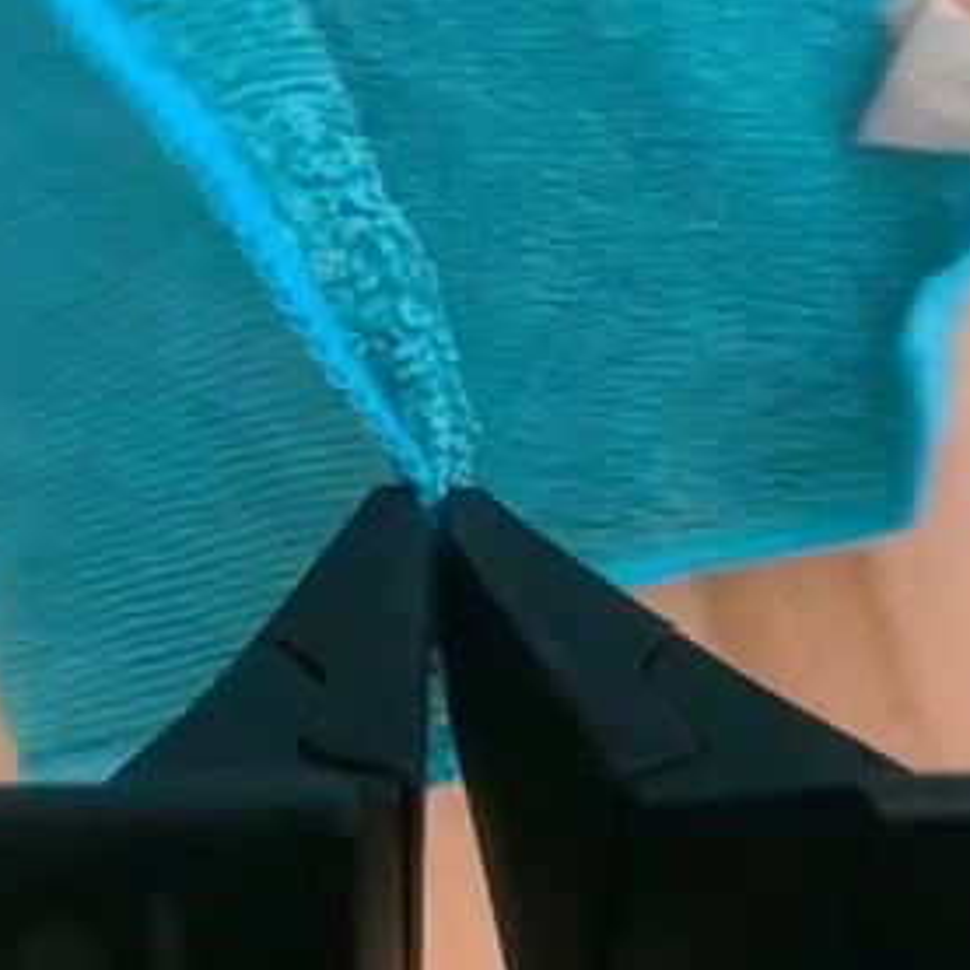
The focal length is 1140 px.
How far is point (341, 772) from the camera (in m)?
0.058
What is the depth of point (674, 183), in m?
0.168
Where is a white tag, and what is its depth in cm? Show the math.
Location: (947, 75)
Edge pixels: (939, 152), (962, 3)
Span in pixels = √((962 − 939)² + (152 − 3)²) = 151 px
Actual span ≈ 2.2 cm
Distance from the camera = focal length × actual span ÷ span in pixels = 1140 × 2.2 ÷ 151 = 16.6 cm
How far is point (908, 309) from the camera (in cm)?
16.3
